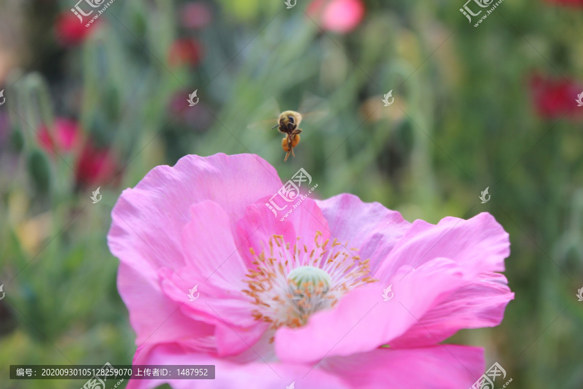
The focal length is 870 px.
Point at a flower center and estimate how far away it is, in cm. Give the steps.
Position in the image: (301, 279)
Opposite edges: (248, 295), (368, 261)
Apparent size = sqrt((368 - 248)^2 + (295 - 261)^2) = 125 px
Physical size ≈ 2.8 cm
Distance from the camera = focal length * physical size / apparent size = 870 * 2.8 / 125 = 19.5 cm
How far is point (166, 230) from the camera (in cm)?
17.7
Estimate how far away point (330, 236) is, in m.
0.20
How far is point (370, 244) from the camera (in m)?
0.19
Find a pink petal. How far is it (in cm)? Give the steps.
Position in the image: (369, 314)
Opposite edges: (280, 357), (460, 271)
Apparent size = sqrt((460 - 280)^2 + (357 - 271)^2) = 199 px
Physical size ≈ 3.7 cm
Distance from the camera = focal length * physical size / apparent size = 870 * 3.7 / 199 = 16.2 cm
